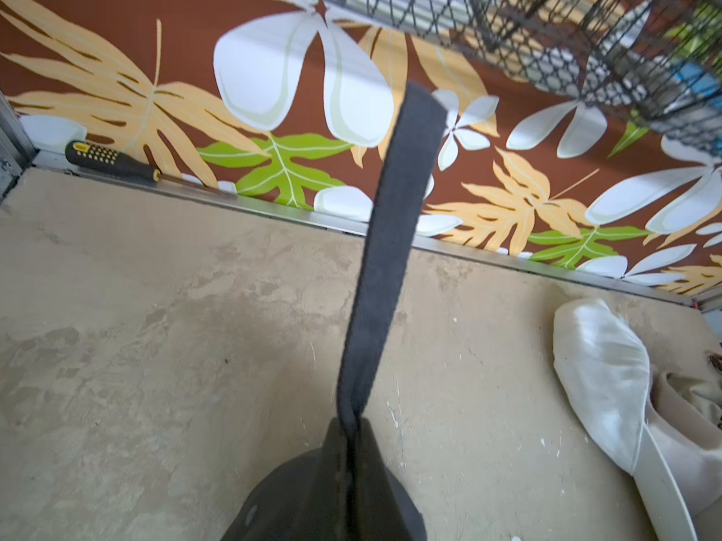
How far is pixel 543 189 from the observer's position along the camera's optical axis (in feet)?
1.377

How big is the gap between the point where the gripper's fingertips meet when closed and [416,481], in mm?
265

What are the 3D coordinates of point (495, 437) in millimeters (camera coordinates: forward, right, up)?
(357, 154, -180)

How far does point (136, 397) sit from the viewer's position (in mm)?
263

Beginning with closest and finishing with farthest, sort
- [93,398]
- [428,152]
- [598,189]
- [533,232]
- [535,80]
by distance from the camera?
[428,152], [93,398], [535,80], [598,189], [533,232]

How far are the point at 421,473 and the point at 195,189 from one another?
41.1cm

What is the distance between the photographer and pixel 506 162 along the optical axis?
383 mm

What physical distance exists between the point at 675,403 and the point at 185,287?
55.6 centimetres

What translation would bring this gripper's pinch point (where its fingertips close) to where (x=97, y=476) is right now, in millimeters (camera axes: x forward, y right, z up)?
(137, -203, -102)

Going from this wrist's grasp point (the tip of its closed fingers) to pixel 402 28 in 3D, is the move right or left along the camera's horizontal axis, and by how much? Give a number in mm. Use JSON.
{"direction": "right", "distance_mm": 38}

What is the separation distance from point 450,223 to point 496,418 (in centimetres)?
25.9

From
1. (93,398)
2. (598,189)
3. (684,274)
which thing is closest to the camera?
(93,398)

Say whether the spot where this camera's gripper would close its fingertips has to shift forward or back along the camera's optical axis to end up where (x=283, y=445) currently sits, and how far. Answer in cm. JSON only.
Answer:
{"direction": "forward", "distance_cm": 18.8}

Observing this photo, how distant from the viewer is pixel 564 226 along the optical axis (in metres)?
0.482

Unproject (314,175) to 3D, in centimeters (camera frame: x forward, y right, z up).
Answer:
(39.8, -6.1, 11.8)

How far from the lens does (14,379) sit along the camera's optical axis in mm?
242

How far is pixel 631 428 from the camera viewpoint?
0.334 metres

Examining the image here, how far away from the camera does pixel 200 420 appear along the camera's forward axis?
0.889ft

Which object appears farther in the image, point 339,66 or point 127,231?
point 127,231

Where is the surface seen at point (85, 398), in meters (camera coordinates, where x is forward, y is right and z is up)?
(0.251, -0.233, -0.101)

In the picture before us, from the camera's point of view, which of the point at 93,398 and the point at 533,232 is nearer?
the point at 93,398

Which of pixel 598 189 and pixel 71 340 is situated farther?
pixel 598 189

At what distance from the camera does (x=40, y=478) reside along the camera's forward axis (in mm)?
223

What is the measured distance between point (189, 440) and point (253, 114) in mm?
307

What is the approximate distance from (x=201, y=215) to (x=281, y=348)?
18.5 cm

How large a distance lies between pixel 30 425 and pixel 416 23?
44.1 centimetres

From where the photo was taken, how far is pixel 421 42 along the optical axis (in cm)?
27.1
